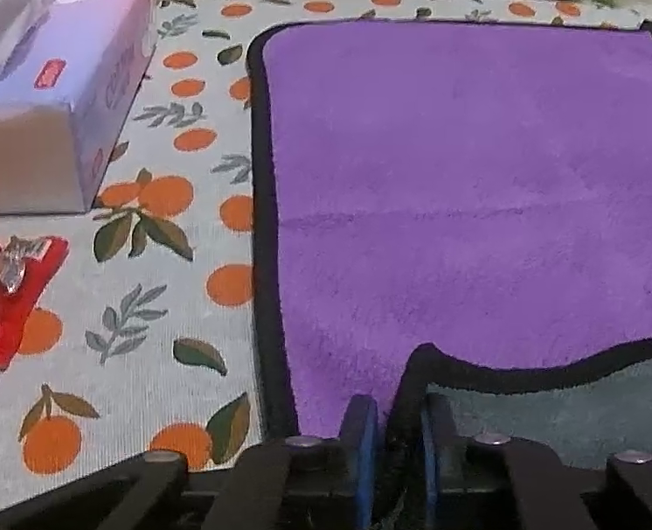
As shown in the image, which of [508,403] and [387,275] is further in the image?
[387,275]

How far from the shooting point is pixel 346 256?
25.0 centimetres

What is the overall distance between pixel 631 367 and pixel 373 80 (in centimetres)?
21.4

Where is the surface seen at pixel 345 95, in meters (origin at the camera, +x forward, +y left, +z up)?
(0.332, -0.009, 0.088)

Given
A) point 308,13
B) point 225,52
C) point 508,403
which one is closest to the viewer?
point 508,403

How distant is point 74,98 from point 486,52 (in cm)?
25.1

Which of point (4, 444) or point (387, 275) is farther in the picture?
point (387, 275)

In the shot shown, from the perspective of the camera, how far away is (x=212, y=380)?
212 millimetres

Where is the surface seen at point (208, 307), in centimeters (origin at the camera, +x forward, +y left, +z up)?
(23.5, 4.3, -1.5)

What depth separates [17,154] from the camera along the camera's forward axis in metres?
0.245

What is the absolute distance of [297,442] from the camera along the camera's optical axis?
105 millimetres

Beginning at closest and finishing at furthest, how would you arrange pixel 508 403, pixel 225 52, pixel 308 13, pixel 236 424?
1. pixel 508 403
2. pixel 236 424
3. pixel 225 52
4. pixel 308 13

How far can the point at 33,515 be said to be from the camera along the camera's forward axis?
0.077 m

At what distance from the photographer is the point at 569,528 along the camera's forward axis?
0.233 feet

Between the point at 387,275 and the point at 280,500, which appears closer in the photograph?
the point at 280,500

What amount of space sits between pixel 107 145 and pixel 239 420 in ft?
0.498

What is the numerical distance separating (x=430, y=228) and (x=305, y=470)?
0.572ft

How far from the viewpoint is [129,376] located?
0.212 meters

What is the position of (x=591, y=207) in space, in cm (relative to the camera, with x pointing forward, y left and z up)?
(27.5, -11.9, 2.6)

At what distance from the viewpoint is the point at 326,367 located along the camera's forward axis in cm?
21.3

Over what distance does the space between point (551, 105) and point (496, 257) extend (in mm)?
133

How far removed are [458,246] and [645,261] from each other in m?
0.082

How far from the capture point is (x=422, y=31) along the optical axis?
393 millimetres
